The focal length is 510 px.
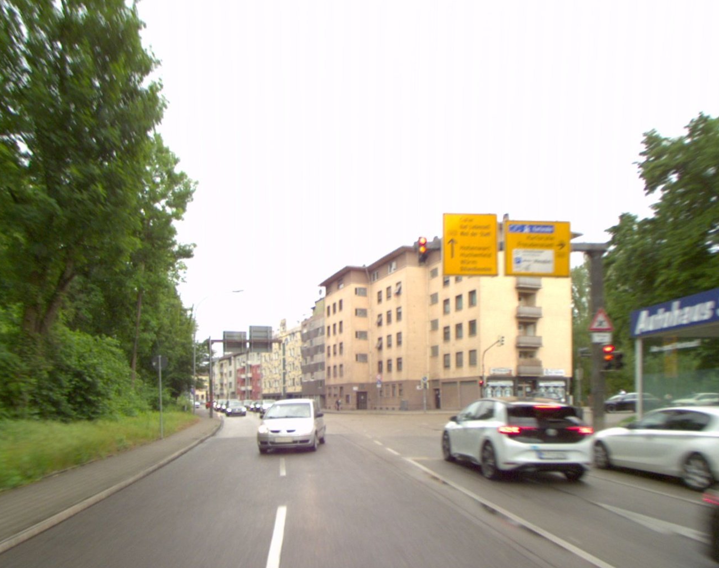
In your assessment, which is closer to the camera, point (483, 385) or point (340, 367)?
point (483, 385)

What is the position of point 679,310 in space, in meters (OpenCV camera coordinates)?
(9.89, 0.94, 16.67)

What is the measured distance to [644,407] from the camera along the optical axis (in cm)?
1784

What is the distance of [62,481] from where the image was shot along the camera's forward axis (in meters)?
9.13

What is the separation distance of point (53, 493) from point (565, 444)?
886 cm

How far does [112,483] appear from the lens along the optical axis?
9.02 metres

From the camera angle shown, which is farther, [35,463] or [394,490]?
[35,463]

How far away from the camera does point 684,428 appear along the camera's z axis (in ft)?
29.9

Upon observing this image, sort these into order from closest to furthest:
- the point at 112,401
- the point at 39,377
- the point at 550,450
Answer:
the point at 550,450 < the point at 39,377 < the point at 112,401

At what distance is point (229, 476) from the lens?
10230mm

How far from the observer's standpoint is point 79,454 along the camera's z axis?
1063 cm

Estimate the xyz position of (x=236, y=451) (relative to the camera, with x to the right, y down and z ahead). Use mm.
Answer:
(-3923, 5220, 15099)

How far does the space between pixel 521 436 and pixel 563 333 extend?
156ft

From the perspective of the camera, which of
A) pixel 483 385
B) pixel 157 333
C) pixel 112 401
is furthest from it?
pixel 483 385

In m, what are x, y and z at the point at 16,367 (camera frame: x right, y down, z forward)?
(-10.61, 2.49, 14.84)

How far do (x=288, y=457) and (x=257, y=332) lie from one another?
30.2 meters

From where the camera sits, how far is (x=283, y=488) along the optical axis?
28.7ft

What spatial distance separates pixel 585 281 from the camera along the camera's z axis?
62.6 meters

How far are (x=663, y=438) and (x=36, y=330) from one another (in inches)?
664

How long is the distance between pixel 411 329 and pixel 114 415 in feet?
124

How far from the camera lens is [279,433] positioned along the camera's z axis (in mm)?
13355

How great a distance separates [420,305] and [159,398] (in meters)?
32.2
